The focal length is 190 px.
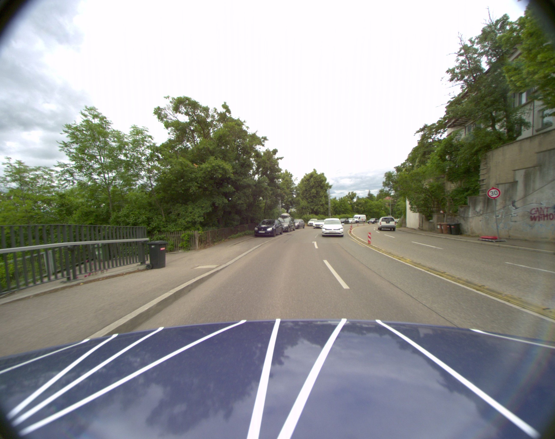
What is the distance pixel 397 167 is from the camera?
132 ft

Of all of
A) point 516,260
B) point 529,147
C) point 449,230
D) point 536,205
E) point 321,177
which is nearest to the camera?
point 516,260

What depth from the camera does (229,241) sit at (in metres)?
13.7

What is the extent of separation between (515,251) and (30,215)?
22.5 meters

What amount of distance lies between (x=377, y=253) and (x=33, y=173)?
1906 centimetres

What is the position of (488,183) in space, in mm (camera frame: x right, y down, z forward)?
(15607, -2833, 14462)

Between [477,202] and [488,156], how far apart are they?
4.30 metres

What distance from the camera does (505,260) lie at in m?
7.48

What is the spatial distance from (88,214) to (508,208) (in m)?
22.7

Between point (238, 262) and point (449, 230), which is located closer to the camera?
point (238, 262)

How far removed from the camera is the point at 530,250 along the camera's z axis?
884cm

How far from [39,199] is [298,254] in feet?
41.0

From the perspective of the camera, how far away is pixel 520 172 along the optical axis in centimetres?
1043

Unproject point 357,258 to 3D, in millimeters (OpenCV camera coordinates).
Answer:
(3291, 1537, 8156)

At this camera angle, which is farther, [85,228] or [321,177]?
[321,177]

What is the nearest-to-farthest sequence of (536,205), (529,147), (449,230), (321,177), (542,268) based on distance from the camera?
1. (542,268)
2. (536,205)
3. (529,147)
4. (449,230)
5. (321,177)

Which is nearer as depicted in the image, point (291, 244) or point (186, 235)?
point (186, 235)

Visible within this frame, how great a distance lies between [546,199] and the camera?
933cm

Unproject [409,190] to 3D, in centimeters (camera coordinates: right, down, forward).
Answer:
(1249, -296, 1863)

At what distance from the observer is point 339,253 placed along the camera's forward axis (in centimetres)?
925

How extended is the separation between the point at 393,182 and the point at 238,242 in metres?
19.3

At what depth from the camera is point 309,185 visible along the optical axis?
165 feet

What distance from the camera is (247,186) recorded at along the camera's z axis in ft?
45.4
